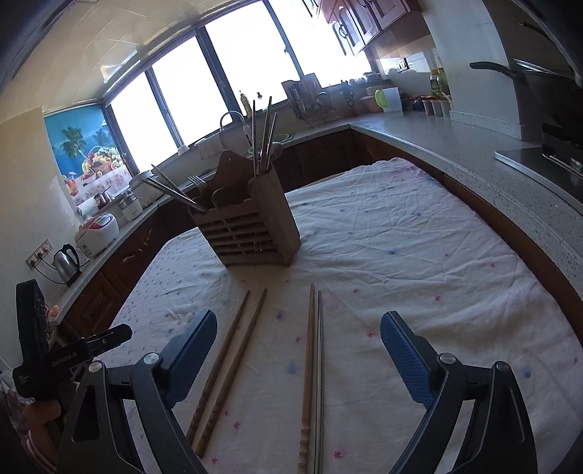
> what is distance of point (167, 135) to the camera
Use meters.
~1.780m
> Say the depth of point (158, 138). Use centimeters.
~179.0cm
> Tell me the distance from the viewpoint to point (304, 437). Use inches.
~5.4in
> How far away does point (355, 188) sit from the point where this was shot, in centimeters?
~47.1cm
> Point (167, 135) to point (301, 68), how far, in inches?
~56.9in
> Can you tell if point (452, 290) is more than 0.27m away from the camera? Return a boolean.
false
